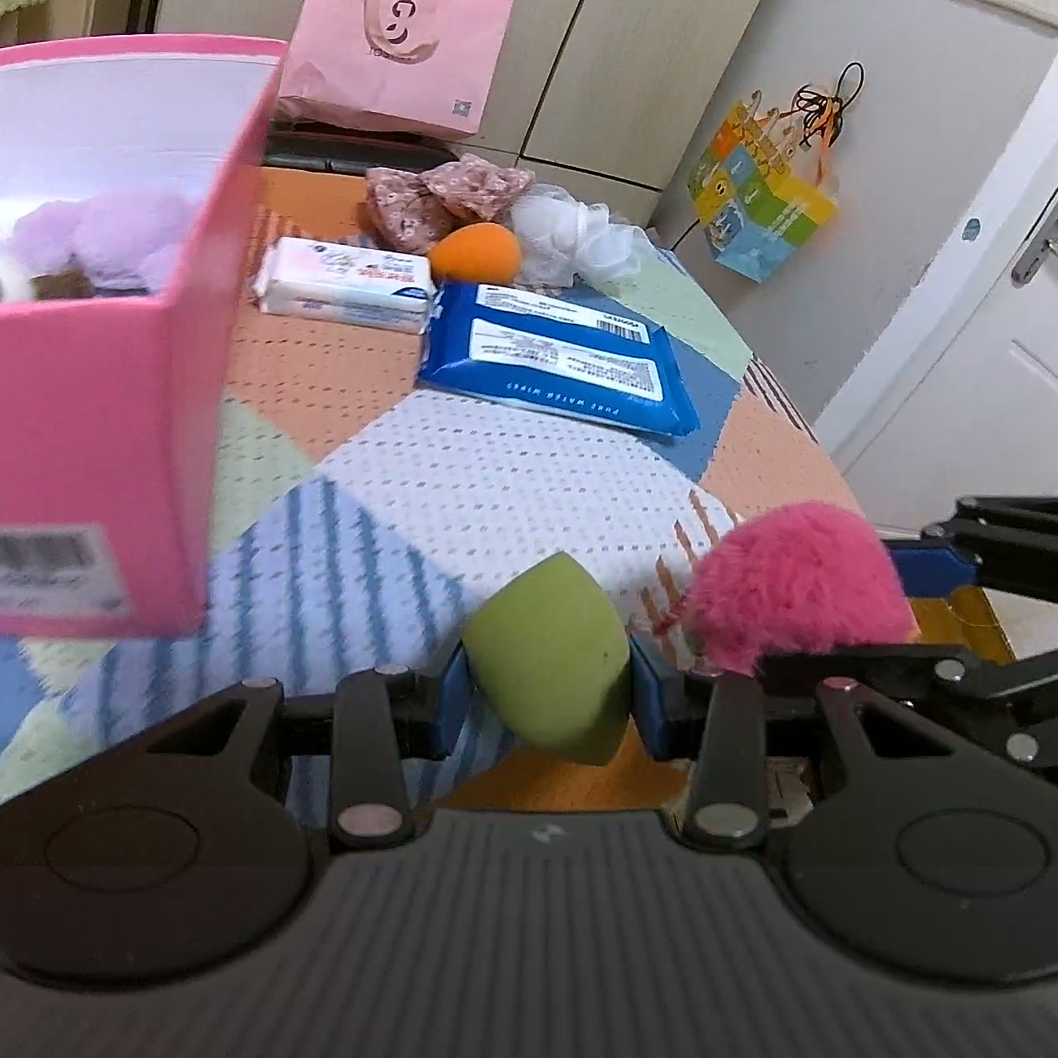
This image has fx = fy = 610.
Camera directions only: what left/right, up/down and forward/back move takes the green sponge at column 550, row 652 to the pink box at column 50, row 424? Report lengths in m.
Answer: left 0.087 m; up 0.046 m; back 0.049 m
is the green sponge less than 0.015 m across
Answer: no
